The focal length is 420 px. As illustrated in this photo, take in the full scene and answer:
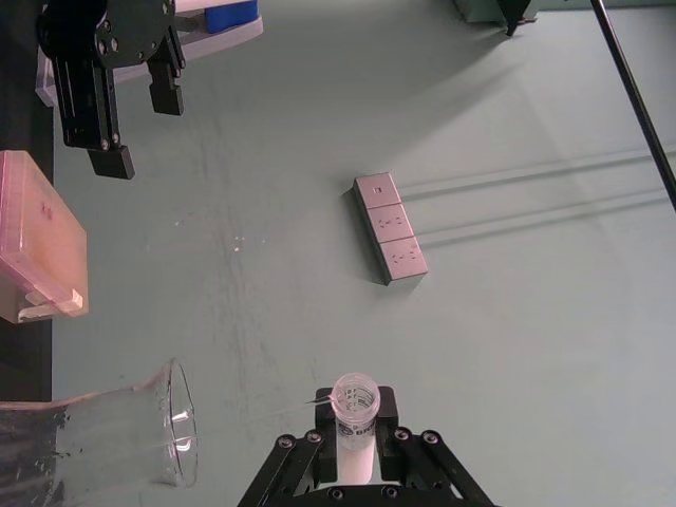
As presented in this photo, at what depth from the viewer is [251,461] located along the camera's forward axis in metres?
0.69

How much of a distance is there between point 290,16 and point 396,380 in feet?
3.40

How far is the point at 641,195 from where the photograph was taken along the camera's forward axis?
1077mm

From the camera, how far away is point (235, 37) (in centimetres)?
52.9

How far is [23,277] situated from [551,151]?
3.847 feet

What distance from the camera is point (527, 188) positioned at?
1.03 metres

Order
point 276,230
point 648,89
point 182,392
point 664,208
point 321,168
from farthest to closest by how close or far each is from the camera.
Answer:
1. point 648,89
2. point 664,208
3. point 321,168
4. point 276,230
5. point 182,392

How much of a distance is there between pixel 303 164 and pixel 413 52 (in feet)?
1.73

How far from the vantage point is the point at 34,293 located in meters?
0.29

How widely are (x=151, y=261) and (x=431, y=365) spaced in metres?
0.58

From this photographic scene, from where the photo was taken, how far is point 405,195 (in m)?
0.97

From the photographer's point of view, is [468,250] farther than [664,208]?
No

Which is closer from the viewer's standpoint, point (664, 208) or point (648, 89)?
point (664, 208)

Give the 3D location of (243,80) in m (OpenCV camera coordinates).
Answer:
(-0.235, -0.442, 1.054)

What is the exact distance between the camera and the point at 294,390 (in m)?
0.75

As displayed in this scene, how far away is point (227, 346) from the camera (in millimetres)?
769

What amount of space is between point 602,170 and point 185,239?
1062mm

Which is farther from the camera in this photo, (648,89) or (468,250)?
(648,89)

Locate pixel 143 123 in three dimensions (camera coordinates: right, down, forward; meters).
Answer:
(-0.445, -0.303, 0.953)

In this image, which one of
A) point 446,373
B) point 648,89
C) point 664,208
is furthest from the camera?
point 648,89

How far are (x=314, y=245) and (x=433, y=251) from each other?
10.38 inches

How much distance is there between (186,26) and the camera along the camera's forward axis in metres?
0.53

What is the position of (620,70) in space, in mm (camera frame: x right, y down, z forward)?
(866, -561, 1254)
